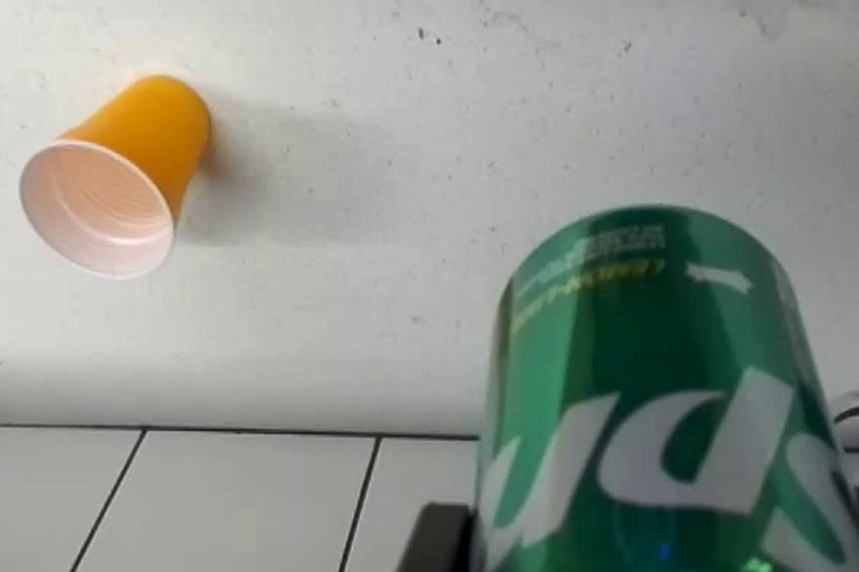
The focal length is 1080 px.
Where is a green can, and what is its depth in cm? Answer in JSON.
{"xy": [669, 530], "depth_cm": 12.6}
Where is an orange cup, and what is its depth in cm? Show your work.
Position in the image: (68, 177)
Edge pixels: (49, 243), (209, 129)
Span in pixels = √((209 − 49)² + (243 − 129)²) = 196 px
Physical span ≈ 12.0 cm
Distance from the camera = focal length × physical span / span in pixels = 1080 × 12.0 / 196 = 66.1 cm
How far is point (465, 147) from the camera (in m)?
0.674
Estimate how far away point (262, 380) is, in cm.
85.1
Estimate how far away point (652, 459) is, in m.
0.135
